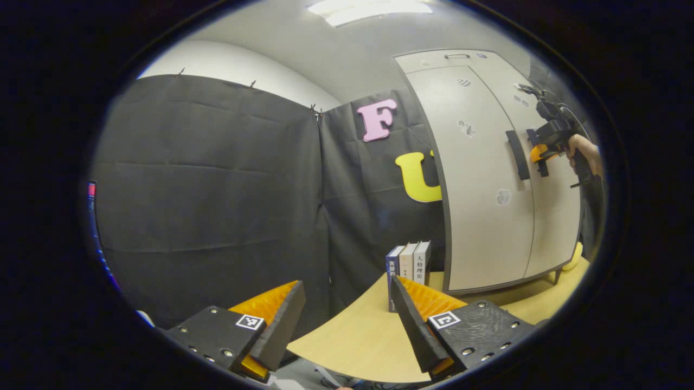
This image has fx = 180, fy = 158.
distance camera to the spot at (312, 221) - 1026 mm
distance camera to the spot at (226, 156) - 623 mm
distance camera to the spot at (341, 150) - 1141 mm
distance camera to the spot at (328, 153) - 1159 mm
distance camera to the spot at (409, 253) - 531 mm
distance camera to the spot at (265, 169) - 800 mm
